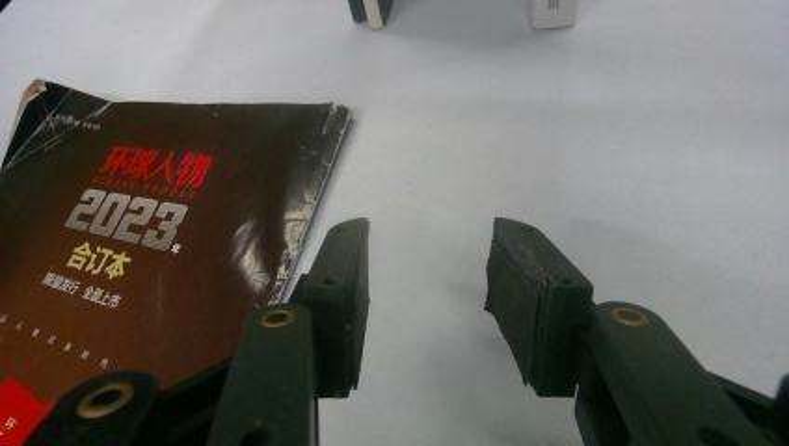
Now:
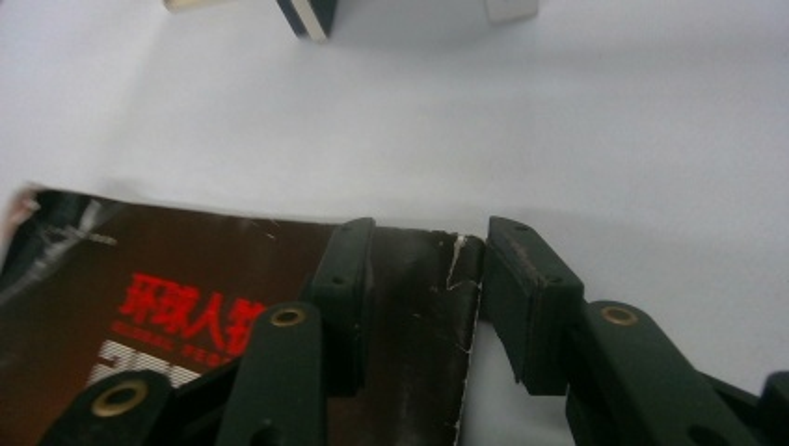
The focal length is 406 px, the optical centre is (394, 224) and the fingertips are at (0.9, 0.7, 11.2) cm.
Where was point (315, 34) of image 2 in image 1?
[373, 21]
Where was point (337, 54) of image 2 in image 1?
[391, 41]
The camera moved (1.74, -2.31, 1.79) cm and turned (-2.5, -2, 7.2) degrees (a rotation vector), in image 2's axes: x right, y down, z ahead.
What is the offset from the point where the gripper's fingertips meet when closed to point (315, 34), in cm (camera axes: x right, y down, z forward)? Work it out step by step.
In image 1: (373, 21)
Lens distortion: small
Without the rotation = (373, 21) rotated by (2.5, 2, -7.2) degrees = (360, 2)
Parallax in x = 360 − 315 = 45 px
Pixels from centre = 360 − 394 = -34 px
Depth = (focal length × move right − pixels from centre × move ahead) ÷ parallax = (406 × 1.74 − (-34) × 1.79) ÷ 45 = (706.44 − (-60.86)) ÷ 45 = 767.3 ÷ 45 = 17.1 cm
Right of the camera = (x − centre x) × depth ÷ focal length = (315 − 394) × 17.1 ÷ 406 = -3.3 cm
Down from the camera = (y − centre y) × depth ÷ focal length = (34 − 224) × 17.1 ÷ 406 = -8.0 cm
From the fingertips = (right, down, depth) − fingertips = (-3.3, -8.0, 17.1) − (0.9, 0.7, 11.2) = (-4.2, -8.7, 5.9) cm
Between the fingers? no
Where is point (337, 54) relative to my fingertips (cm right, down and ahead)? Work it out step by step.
In image 1: (391, 41)
Lens distortion: small
Without the rotation = (391, 41) rotated by (2.5, 2, -7.2) degrees = (381, 20)
Parallax in x = 381 − 337 = 44 px
Pixels from centre = 381 − 394 = -13 px
Depth = (focal length × move right − pixels from centre × move ahead) ÷ parallax = (406 × 1.74 − (-13) × 1.79) ÷ 44 = (706.44 − (-23.27)) ÷ 44 = 729.71 ÷ 44 = 16.6 cm
Right of the camera = (x − centre x) × depth ÷ focal length = (337 − 394) × 16.6 ÷ 406 = -2.3 cm
Down from the camera = (y − centre y) × depth ÷ focal length = (54 − 224) × 16.6 ÷ 406 = -7.0 cm
From the fingertips = (right, down, depth) − fingertips = (-2.3, -7.0, 16.6) − (0.9, 0.7, 11.2) = (-3.2, -7.7, 5.4) cm
Between the fingers? no
